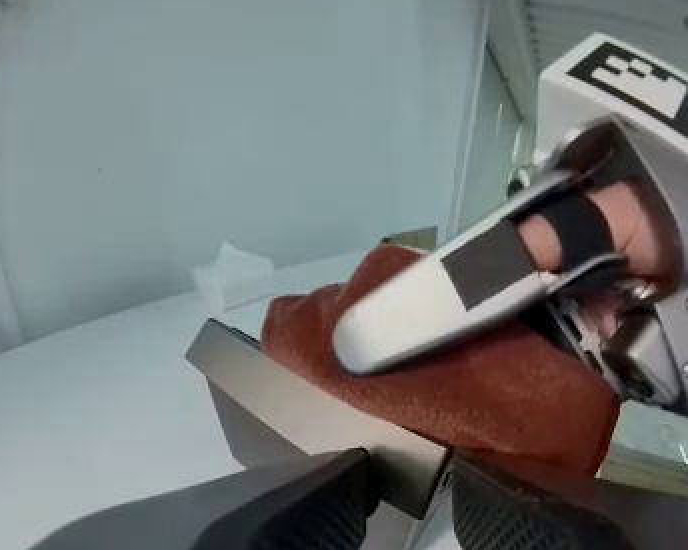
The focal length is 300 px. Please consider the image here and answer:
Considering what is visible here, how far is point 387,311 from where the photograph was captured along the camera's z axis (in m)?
0.113

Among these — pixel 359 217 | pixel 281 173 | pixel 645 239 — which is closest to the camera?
pixel 645 239

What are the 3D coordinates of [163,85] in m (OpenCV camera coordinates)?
(-0.311, -0.319, 0.451)

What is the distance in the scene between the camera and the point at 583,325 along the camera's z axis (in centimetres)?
11.7

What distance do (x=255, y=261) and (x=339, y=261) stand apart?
0.859 feet

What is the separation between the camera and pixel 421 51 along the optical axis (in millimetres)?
1072

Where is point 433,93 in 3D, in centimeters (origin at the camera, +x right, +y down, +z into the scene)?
(37.6, -84.9, 125.8)

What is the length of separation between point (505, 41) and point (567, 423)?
10.811 ft

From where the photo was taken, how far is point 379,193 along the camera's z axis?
1.091m

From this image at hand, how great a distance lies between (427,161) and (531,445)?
4.793ft

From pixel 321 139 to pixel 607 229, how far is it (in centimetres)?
79.4

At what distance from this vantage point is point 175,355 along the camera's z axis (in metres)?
0.335

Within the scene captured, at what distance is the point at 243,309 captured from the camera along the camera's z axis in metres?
0.449

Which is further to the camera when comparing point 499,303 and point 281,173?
point 281,173

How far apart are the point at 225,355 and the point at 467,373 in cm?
9.9

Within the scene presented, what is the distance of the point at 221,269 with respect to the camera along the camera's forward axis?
453mm

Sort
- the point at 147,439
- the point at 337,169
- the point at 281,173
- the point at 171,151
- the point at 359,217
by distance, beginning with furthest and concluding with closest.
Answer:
the point at 359,217
the point at 337,169
the point at 281,173
the point at 171,151
the point at 147,439

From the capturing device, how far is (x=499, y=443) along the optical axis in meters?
0.093

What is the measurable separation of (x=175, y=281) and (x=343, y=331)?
540mm

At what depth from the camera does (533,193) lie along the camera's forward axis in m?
0.100

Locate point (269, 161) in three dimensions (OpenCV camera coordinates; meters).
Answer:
(-0.172, -0.256, 0.677)

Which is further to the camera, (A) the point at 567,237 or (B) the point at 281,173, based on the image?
(B) the point at 281,173

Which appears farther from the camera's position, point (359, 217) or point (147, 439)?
point (359, 217)
